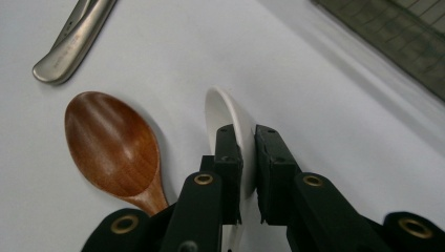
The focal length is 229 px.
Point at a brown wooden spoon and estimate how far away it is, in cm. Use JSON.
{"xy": [109, 143], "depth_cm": 12.0}
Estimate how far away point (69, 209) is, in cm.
12.0
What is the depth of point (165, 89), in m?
0.147
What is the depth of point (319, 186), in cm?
6.5
